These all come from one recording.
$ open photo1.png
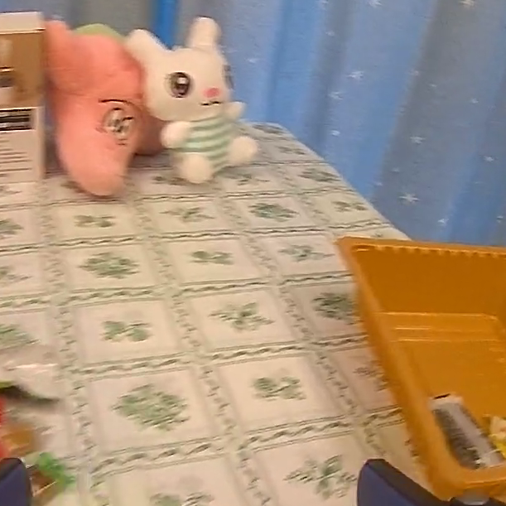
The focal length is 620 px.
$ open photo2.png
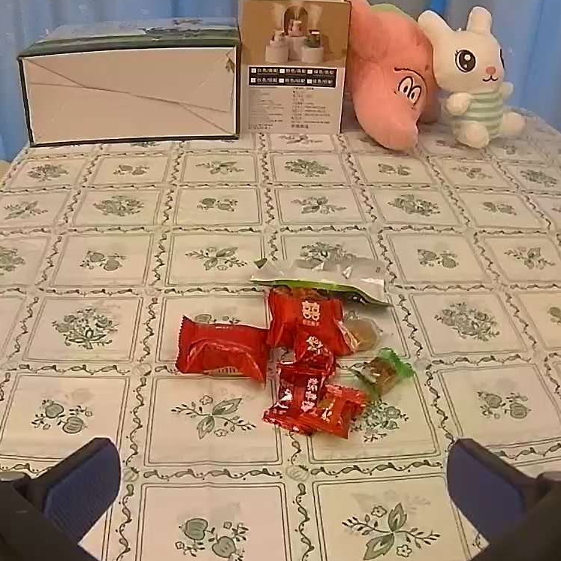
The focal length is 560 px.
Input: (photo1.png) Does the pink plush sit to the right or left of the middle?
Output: left
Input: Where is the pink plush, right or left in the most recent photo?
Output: right
